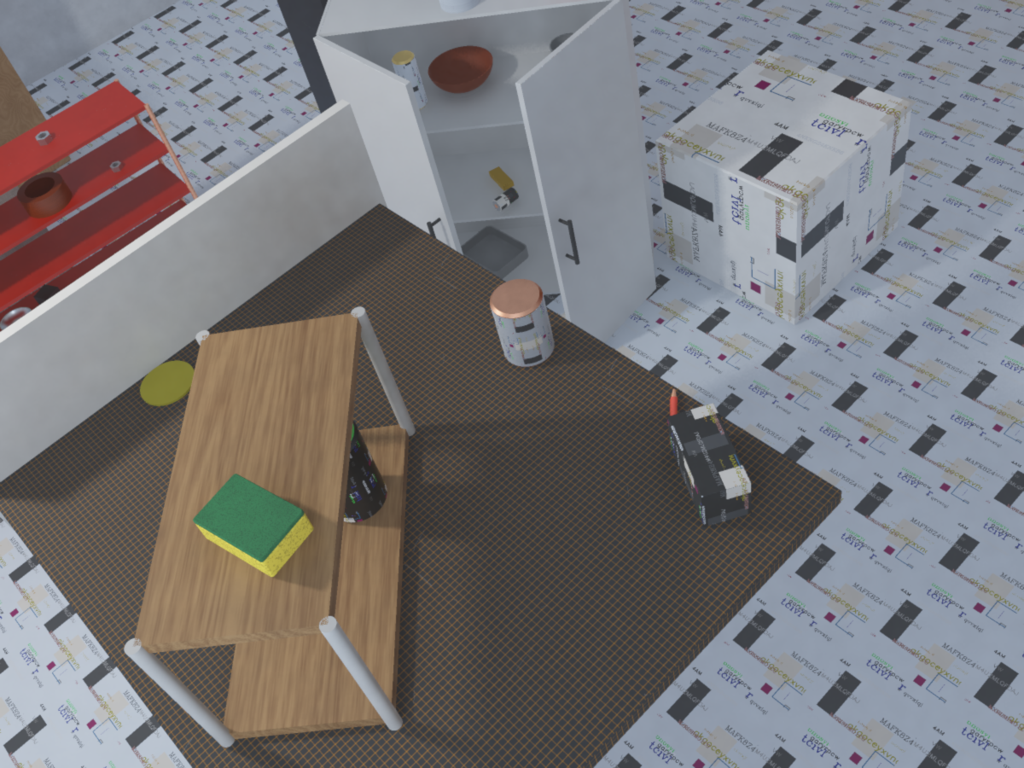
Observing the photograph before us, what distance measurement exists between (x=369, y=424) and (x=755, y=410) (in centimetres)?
123.9

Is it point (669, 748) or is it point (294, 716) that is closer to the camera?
point (294, 716)

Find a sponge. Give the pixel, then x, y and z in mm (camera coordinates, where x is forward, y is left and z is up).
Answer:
(253, 524), at (1072, 260, -142)

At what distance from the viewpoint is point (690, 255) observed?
108.38 inches

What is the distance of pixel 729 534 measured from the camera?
4.199 feet

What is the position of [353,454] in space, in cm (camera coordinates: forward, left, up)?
(128.3, 19.1, -8.5)

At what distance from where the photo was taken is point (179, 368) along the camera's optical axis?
163.7 centimetres

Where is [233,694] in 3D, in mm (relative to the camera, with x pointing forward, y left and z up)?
(1248, 327, -364)

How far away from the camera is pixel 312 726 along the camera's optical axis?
3.963ft

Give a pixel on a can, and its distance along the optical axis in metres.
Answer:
(522,322), 1.437 metres

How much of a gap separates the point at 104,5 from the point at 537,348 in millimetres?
3391

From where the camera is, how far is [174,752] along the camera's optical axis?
2195mm

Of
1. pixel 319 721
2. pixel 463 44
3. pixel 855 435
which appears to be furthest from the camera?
pixel 463 44

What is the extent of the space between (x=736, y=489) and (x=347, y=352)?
0.485 m

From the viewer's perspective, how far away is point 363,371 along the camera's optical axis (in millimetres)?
1566

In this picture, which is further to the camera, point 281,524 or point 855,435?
point 855,435

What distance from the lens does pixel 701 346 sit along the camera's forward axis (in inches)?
103.33

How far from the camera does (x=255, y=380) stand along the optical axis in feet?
4.108

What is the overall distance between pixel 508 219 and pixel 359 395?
5.098 feet
